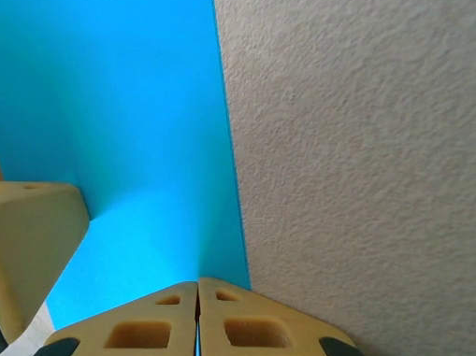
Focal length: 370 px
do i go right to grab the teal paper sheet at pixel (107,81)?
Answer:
No.
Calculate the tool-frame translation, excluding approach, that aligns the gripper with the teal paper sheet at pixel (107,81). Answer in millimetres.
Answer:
left: 23, then up: 50
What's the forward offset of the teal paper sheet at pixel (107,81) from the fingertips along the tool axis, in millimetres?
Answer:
20
